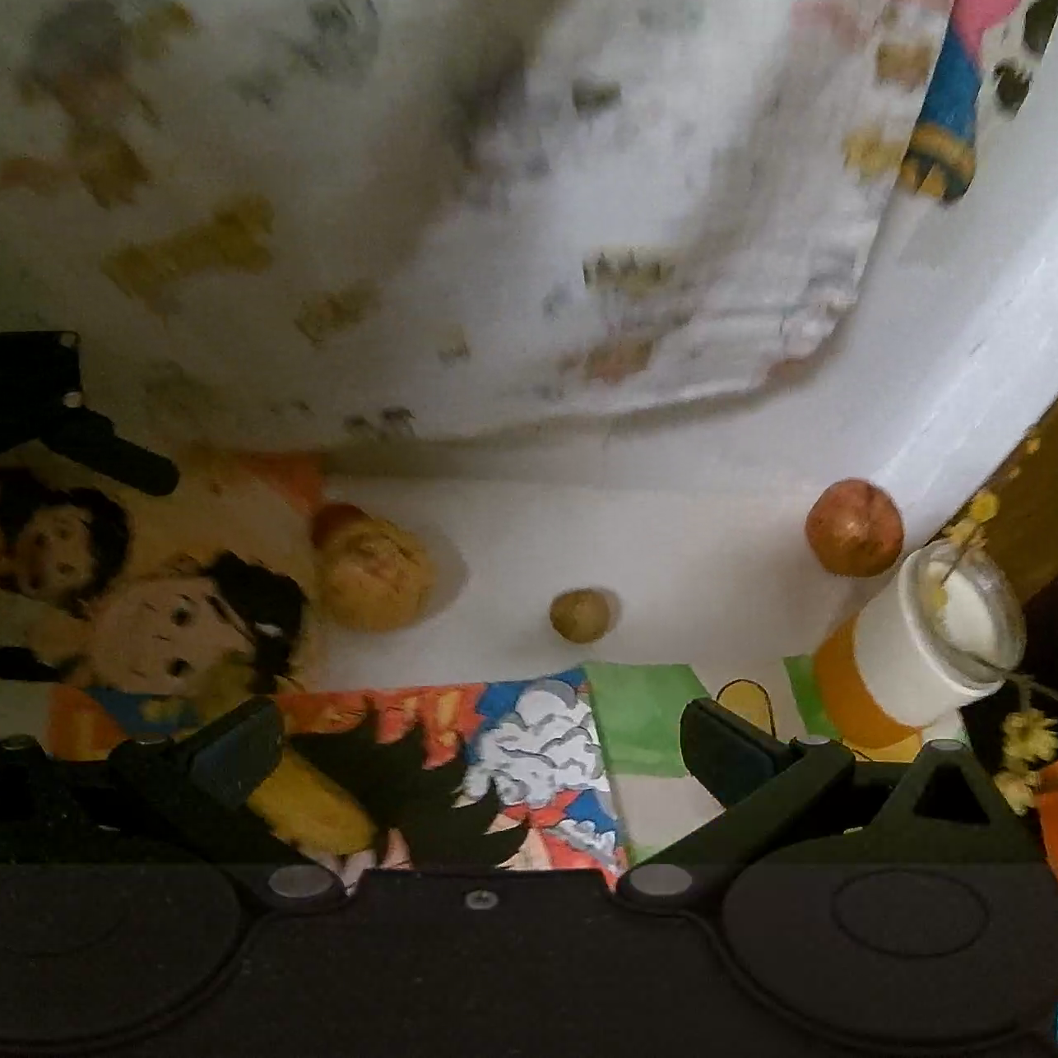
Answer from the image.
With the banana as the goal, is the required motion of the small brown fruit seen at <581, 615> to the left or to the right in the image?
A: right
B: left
B

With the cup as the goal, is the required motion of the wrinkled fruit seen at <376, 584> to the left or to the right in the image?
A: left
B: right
B

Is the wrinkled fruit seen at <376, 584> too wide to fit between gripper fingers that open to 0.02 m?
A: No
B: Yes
B

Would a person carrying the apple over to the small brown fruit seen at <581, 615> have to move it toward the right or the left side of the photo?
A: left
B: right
A

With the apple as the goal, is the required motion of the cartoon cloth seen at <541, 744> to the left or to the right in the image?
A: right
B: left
A

